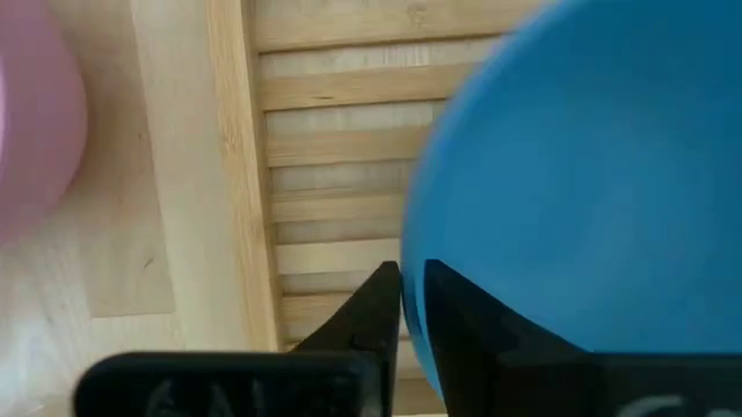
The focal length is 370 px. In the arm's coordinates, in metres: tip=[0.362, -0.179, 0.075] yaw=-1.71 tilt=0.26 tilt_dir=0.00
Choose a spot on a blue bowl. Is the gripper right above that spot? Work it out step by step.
Blue bowl: pixel (575, 203)
Spot straight below the gripper: (400, 231)
Gap right in the image ≈ 0.063 m
Gap up in the image ≈ 0.018 m
Image right, in the arm's axes = (cos(yaw), sin(yaw)) = (cos(-1.71), sin(-1.71)) = (-0.139, -0.990)
Image up, in the arm's axes = (-sin(yaw), cos(yaw)) = (0.990, -0.139)
Move = gap right * image right + gap up * image up = 0.063 * (-0.139, -0.990) + 0.018 * (0.990, -0.139) = (0.009, -0.065) m
Target = tip + move = (0.362, -0.179) + (0.009, -0.065) = (0.371, -0.244) m
Distance to move = sqrt(0.009^2 + (-0.065)^2) = 0.066 m
Lined up (within 0.02 m)? 0.066 >= 0.02, so no
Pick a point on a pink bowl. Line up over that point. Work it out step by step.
Pink bowl: pixel (42, 96)
Spot straight below the gripper: (400, 231)
Gap right in the image ≈ -0.129 m
Gap up in the image ≈ 0.057 m
Image right, in the arm's axes = (cos(yaw), sin(yaw)) = (cos(-1.71), sin(-1.71)) = (-0.139, -0.990)
Image up, in the arm's axes = (-sin(yaw), cos(yaw)) = (0.990, -0.139)
Move = gap right * image right + gap up * image up = -0.129 * (-0.139, -0.990) + 0.057 * (0.990, -0.139) = (0.074, 0.120) m
Target = tip + move = (0.362, -0.179) + (0.074, 0.120) = (0.436, -0.059) m
Distance to move = sqrt(0.074^2 + 0.120^2) = 0.141 m
Lined up before the move (within 0.02 m)? 0.141 >= 0.02, so no
